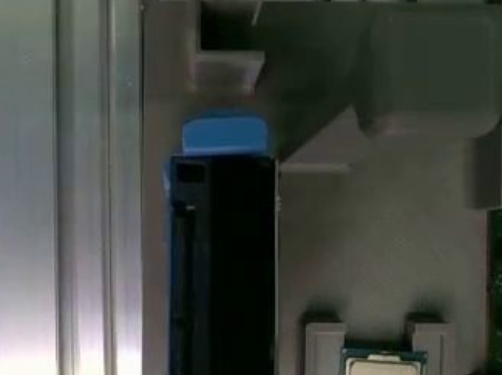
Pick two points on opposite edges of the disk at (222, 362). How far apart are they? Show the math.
Physical size ~ 2.2 cm
Edge pixels: (167, 360), (274, 364)
Size in the image = sqrt((274 - 167)**2 + (364 - 360)**2) = 107 px
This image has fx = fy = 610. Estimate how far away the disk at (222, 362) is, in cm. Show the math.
Depth = focal length * physical size / size in the image = 610 * 2.2 / 107 = 12.5 cm
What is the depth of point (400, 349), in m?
0.275
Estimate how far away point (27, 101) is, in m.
0.283
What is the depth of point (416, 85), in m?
0.136
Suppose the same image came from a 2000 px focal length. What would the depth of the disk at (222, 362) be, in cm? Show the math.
Depth = focal length * physical size / size in the image = 2000 * 2.2 / 107 = 41.1 cm
